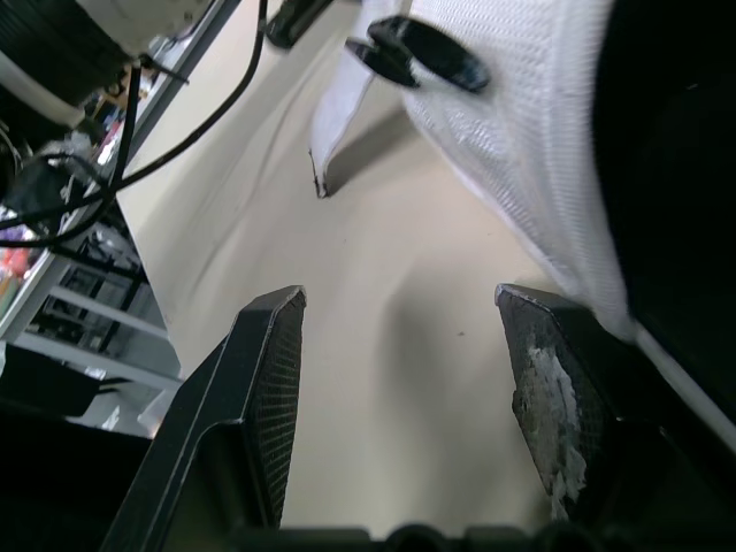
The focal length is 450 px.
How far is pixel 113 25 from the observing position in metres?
0.19

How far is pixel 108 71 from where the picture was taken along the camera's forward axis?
0.20m

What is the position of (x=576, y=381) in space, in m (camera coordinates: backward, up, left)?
(-0.064, -0.015, -0.029)

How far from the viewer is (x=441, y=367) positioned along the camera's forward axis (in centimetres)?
11.2

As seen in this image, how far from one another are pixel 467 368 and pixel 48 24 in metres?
0.21

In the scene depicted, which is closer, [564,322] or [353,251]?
[564,322]

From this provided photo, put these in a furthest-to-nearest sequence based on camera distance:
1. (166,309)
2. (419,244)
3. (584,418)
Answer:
(166,309) > (419,244) > (584,418)

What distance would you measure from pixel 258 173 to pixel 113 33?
9.9 centimetres

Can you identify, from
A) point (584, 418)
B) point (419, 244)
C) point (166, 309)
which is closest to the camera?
point (584, 418)

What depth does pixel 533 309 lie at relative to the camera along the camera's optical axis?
80mm

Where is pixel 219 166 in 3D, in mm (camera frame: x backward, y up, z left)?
(-326, 82, 110)

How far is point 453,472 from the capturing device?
0.10m

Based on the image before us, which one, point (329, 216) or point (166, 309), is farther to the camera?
point (166, 309)

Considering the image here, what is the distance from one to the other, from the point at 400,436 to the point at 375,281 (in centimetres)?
5.2

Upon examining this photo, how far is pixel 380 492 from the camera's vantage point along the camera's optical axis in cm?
10.8

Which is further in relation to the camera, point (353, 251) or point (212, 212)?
point (212, 212)

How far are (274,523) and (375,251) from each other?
0.10 metres

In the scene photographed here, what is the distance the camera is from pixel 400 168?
0.540 feet

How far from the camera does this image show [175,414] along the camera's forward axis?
2.46 inches

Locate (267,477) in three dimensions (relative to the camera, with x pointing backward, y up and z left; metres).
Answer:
(-0.066, -0.029, 0.015)

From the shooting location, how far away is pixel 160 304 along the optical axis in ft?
0.94

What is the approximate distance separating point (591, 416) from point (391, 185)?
0.12m
